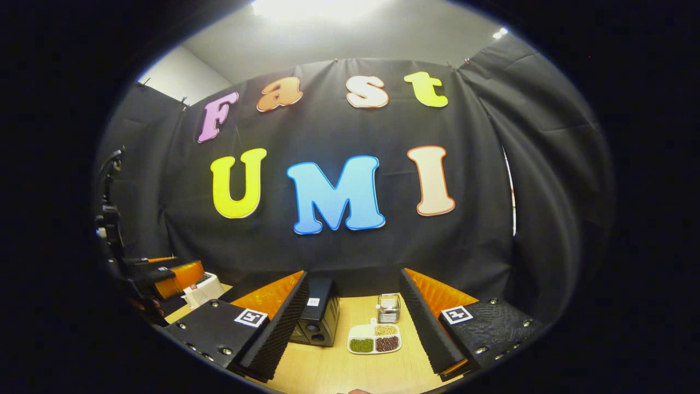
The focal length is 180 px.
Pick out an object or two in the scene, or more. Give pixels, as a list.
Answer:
- small glass jar (389,307)

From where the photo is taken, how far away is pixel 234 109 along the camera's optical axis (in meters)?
0.613

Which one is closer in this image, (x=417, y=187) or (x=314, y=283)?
(x=314, y=283)

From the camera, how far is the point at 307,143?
625 mm

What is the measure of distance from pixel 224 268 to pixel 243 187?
455 mm

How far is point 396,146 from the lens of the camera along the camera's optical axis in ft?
2.039

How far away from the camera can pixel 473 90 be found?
59.2cm

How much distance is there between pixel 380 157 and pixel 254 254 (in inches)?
26.85

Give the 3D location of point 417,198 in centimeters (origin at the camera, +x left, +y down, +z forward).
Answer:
(-24.6, -0.8, 61.9)

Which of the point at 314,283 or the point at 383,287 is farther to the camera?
the point at 383,287

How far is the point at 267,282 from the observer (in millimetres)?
489

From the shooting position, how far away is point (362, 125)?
0.625m

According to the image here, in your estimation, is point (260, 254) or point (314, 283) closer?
point (314, 283)

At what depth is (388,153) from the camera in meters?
0.622

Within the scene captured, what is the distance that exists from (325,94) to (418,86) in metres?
0.450

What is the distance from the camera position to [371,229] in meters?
0.626

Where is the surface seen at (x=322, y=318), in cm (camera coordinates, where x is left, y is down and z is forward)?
(6.7, 31.7, 32.6)

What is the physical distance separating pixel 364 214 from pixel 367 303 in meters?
0.404
